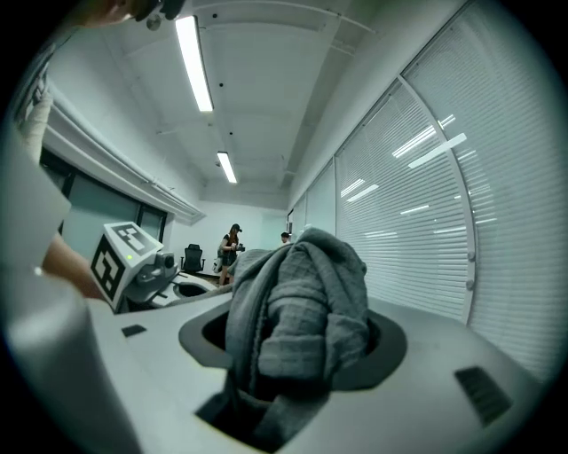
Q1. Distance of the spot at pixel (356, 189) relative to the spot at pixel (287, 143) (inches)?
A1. 84.5 in

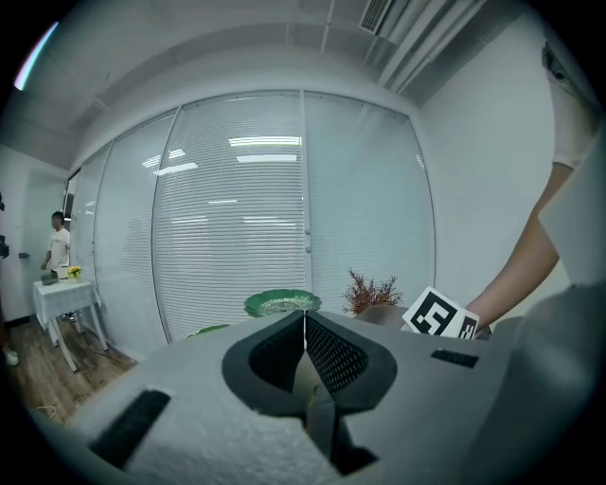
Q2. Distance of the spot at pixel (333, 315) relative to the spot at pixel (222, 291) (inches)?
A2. 34.8 in

